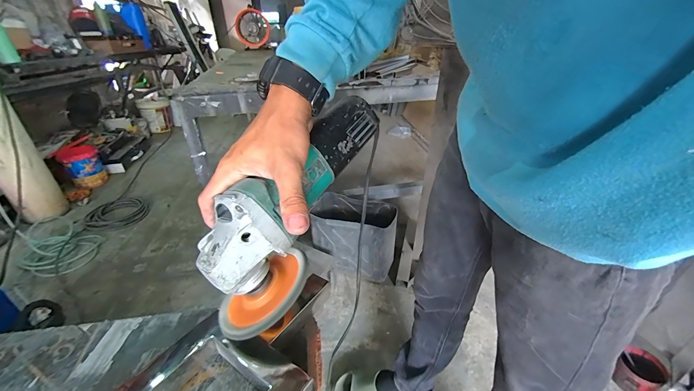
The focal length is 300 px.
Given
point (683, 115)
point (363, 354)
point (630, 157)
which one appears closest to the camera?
point (683, 115)

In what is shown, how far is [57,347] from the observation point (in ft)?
0.961

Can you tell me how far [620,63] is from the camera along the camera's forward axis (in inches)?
5.97

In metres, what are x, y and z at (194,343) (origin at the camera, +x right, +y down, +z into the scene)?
(-0.150, 0.145, 0.291)

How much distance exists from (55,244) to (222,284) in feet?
6.277

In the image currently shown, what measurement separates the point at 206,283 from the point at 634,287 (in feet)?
4.454

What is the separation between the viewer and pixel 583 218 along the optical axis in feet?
0.671

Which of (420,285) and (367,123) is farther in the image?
(420,285)

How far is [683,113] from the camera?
4.63 inches

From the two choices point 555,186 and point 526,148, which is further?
point 526,148

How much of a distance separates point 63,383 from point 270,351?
0.598 feet

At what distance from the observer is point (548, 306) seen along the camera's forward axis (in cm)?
34.1

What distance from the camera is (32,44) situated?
6.161 feet

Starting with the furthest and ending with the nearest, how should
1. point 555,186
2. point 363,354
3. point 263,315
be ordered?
point 363,354, point 263,315, point 555,186

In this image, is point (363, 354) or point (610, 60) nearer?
point (610, 60)

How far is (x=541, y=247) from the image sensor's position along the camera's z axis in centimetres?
33.7

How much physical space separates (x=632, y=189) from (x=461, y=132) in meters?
0.281

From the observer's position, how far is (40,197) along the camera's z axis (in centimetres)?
163.3

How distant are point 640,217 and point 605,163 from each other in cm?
5.0

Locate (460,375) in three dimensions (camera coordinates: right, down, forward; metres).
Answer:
(0.372, 0.590, 0.973)

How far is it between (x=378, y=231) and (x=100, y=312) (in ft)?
3.771

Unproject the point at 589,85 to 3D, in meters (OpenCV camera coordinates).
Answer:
(0.139, -0.063, 0.169)

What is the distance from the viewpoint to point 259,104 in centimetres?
116.4
